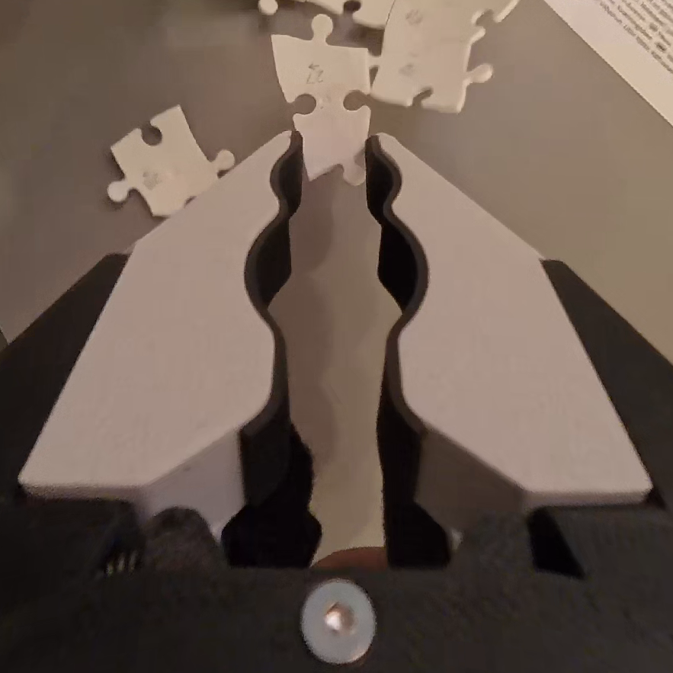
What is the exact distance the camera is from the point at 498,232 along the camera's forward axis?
0.327 feet

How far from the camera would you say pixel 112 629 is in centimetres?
5.6

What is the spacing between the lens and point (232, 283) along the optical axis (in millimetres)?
90

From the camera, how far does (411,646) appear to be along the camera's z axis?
0.055 metres

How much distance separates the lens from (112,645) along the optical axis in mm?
55

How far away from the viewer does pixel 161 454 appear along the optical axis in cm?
7.1

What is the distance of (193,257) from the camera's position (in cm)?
9.4

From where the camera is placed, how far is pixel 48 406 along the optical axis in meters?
0.075

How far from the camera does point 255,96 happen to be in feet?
0.570
